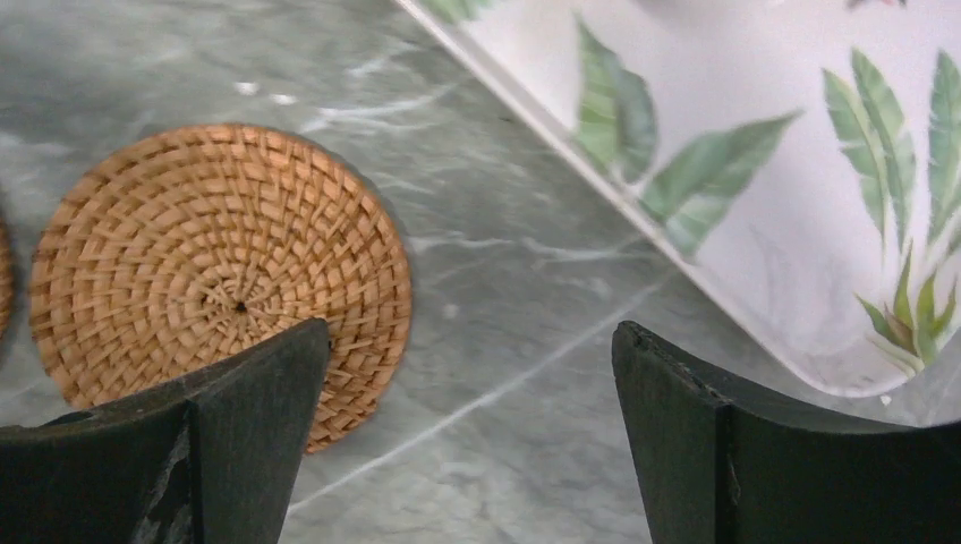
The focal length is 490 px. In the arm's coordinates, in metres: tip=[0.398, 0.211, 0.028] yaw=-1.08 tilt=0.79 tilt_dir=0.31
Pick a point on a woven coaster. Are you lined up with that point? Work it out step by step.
Woven coaster: pixel (221, 238)
Where the gripper would land if lowered straight down: (462, 319)
Offset right in the picture ≈ -0.074 m
Offset up in the picture ≈ 0.028 m
Picture right, in the arm's axes = (cos(yaw), sin(yaw)) = (cos(-1.08), sin(-1.08)) = (0.471, -0.882)
Picture up, in the arm's axes = (-sin(yaw), cos(yaw)) = (0.882, 0.471)
Move = offset right × picture right + offset up × picture up = -0.074 × (0.471, -0.882) + 0.028 × (0.882, 0.471) = (-0.010, 0.078) m
New position = tip + move = (0.398, 0.211) + (-0.010, 0.078) = (0.388, 0.289) m
Distance to move = √((-0.010)² + 0.078²) = 0.079 m
Lined up (within 0.02 m)? 0.079 ≥ 0.02, so no
